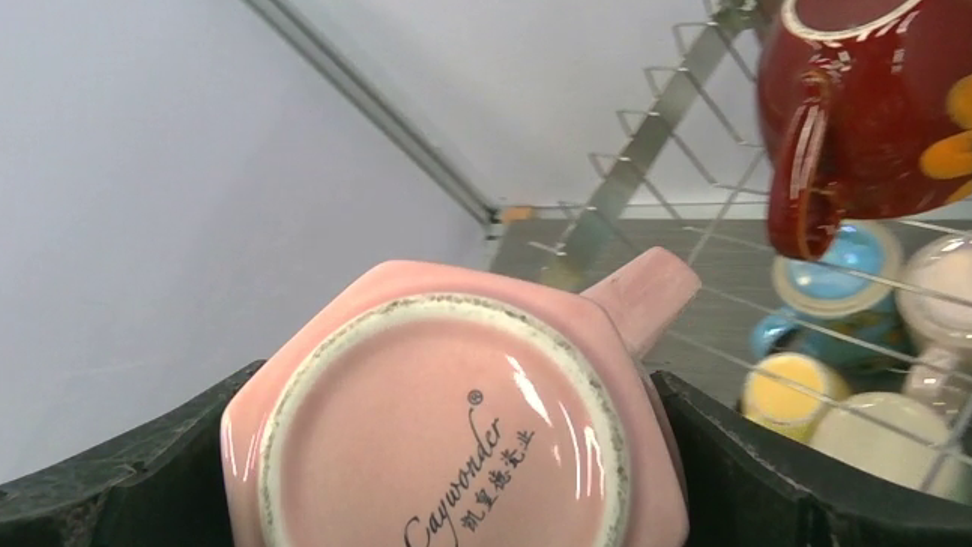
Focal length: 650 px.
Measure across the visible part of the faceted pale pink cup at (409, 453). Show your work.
True size ≈ 6.5 cm
Opposite edges: (224, 456), (670, 451)
Size in the image = sqrt((670 - 224)^2 + (456 - 451)^2) = 446 px
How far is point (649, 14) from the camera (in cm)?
56.3
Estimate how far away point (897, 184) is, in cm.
26.5
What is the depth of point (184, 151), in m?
0.706
